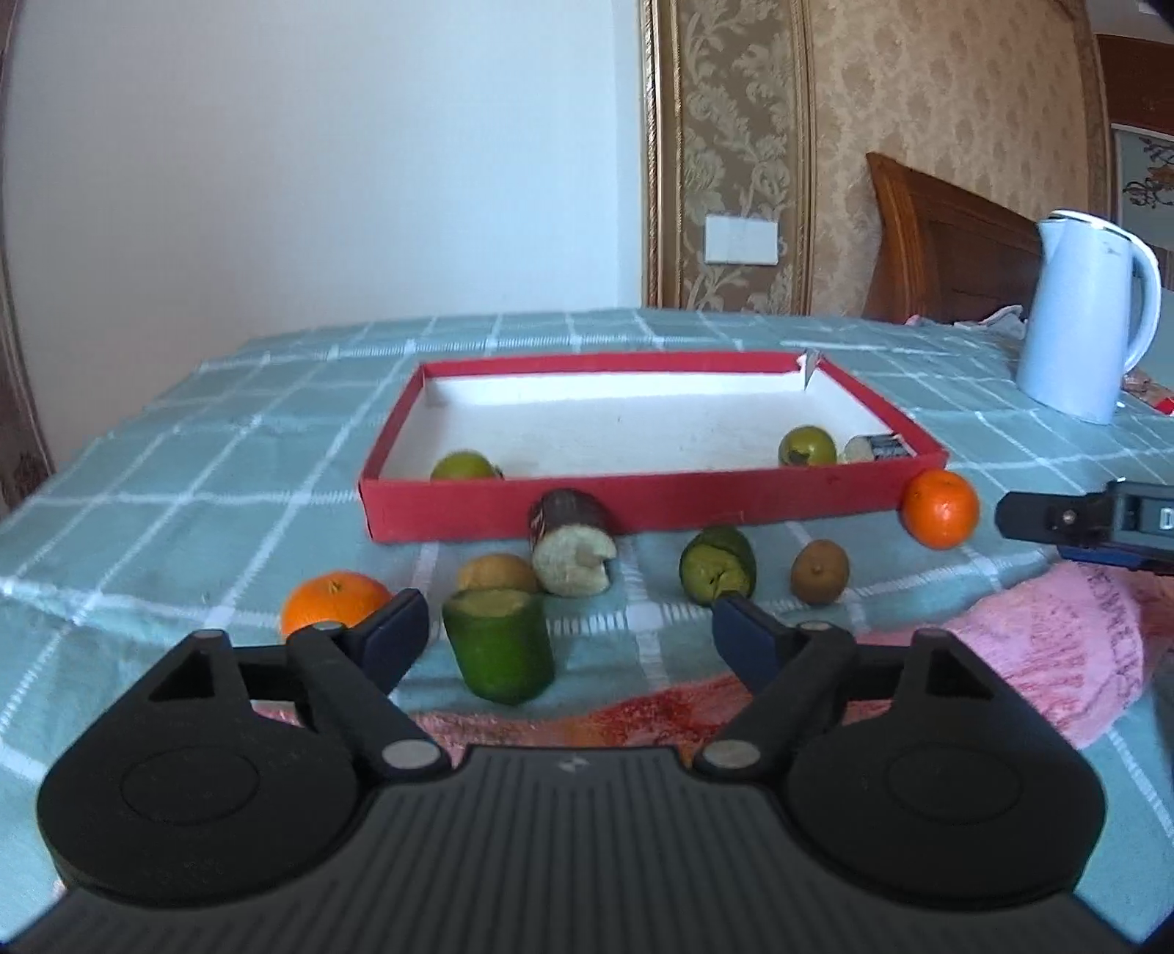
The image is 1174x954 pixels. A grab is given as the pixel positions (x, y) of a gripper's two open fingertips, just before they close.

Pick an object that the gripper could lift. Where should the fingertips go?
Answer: [[758, 558], [875, 619]]

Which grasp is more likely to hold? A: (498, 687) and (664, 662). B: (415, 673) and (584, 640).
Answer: B

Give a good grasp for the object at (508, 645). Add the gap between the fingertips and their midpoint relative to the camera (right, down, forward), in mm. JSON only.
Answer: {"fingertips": [[420, 669], [583, 651]], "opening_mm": 55, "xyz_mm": [-23, 66, 175]}

